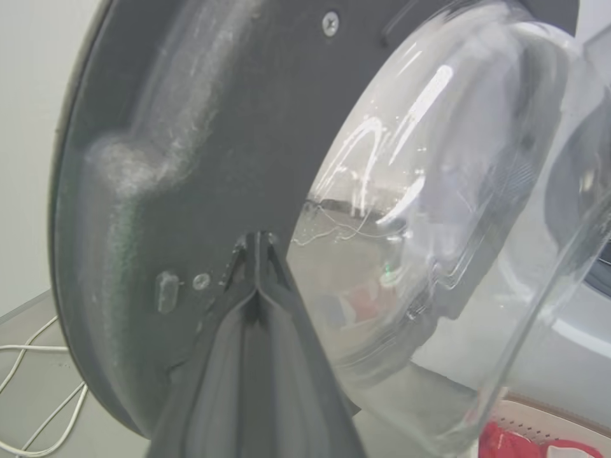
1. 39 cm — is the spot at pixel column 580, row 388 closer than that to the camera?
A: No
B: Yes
A
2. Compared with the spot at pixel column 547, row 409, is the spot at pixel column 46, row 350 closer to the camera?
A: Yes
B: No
B
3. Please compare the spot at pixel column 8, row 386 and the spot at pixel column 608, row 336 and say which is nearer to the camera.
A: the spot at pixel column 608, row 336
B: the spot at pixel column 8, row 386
A
